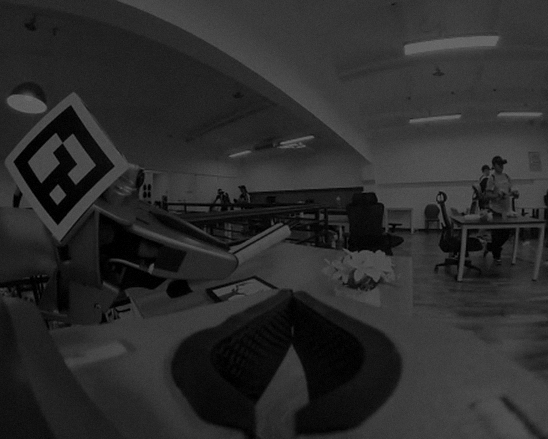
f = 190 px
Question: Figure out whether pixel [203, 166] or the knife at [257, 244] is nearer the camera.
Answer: In the depth comparison of the knife at [257, 244] and pixel [203, 166], the closer one is the knife at [257, 244].

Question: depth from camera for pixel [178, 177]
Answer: Pixel [178, 177] sits 505 centimeters from the camera.

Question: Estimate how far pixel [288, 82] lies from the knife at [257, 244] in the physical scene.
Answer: The distance from the knife at [257, 244] to pixel [288, 82] is 219 centimeters.

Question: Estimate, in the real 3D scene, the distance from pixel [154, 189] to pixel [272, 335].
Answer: The actual distance between pixel [154, 189] and pixel [272, 335] is close to 611 centimeters.

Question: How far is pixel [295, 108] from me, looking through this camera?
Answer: From the lens, pixel [295, 108] is about 205 centimeters away.

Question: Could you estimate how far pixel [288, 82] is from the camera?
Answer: From the viewpoint of this photo, pixel [288, 82] is 175 centimeters away.

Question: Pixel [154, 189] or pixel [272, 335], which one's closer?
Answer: For pixel [272, 335] versus pixel [154, 189], closer to the camera is pixel [272, 335].

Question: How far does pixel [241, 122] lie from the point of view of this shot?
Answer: Judging by eye, pixel [241, 122] is 457 centimeters from the camera.

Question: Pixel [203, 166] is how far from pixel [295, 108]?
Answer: The actual distance between pixel [295, 108] and pixel [203, 166] is close to 416 centimeters.

